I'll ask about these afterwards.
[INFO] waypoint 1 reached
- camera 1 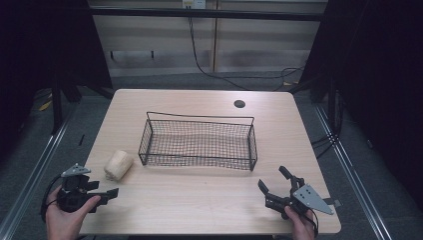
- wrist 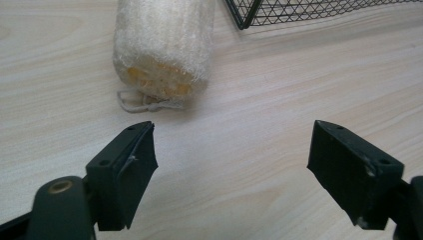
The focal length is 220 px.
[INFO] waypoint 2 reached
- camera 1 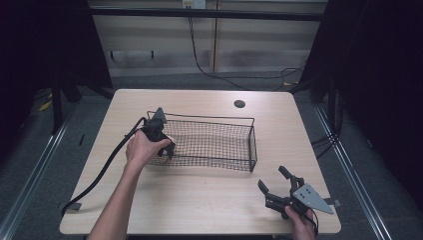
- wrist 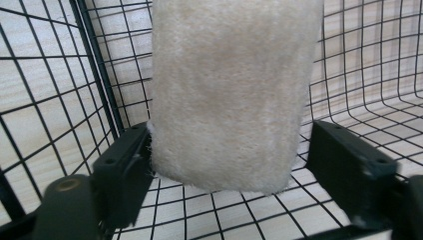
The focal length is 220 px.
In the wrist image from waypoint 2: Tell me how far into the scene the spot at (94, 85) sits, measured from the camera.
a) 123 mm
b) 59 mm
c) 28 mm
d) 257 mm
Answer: a
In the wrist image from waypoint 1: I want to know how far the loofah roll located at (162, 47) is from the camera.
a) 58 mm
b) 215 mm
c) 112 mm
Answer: c
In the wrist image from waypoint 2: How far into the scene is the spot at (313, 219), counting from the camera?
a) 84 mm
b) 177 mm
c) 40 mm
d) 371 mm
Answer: b
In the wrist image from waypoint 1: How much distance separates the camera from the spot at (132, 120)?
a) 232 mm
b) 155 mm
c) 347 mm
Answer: b
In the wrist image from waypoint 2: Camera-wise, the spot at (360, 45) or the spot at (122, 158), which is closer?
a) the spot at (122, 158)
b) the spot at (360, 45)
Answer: a
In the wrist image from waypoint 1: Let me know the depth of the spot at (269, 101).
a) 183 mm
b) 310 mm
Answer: a
